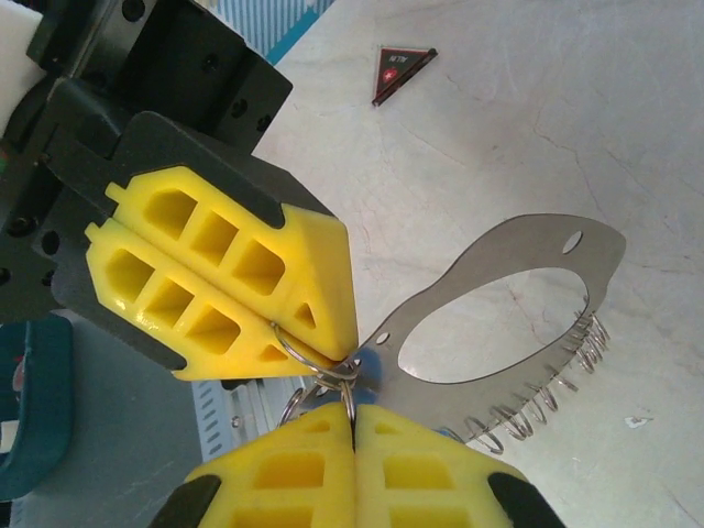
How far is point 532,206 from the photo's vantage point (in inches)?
11.08

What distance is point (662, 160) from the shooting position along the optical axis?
244 millimetres

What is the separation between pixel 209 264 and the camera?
0.10m

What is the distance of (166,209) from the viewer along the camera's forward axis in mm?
98

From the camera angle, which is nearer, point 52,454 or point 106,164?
point 106,164

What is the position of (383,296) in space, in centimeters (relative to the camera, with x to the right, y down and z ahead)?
(2.8, 2.3, 32.8)

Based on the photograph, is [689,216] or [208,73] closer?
[208,73]

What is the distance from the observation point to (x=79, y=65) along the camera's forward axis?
105 mm

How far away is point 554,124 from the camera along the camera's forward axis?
291 millimetres

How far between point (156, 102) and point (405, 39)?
1.154ft

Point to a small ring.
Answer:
[350,395]

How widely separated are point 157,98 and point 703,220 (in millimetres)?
262

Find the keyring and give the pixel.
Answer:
(517, 330)

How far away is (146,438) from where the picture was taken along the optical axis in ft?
1.45

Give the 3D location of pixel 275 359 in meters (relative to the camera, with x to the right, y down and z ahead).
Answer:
(-0.017, 0.022, 0.102)

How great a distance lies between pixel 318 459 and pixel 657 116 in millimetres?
290

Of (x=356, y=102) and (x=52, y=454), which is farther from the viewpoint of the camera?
(x=52, y=454)

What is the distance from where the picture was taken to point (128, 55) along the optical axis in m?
0.11

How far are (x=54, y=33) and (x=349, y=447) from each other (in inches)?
4.79
